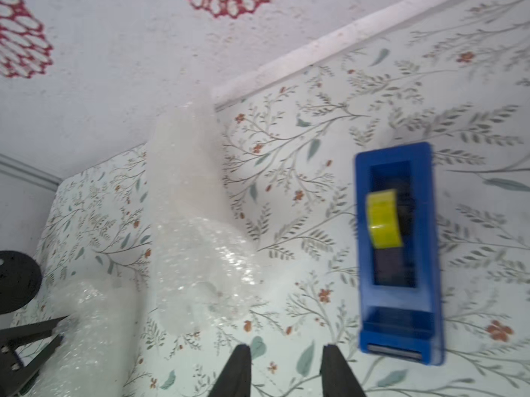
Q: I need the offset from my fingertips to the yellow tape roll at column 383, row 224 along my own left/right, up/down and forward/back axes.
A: 3 in to the right; 0 in up; 4 in forward
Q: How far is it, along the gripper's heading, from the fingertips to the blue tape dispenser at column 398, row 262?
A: ~4 in
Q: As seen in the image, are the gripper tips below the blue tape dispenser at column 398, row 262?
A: yes
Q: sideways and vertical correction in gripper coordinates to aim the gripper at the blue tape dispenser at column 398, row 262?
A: 3 in to the right; 1 in down
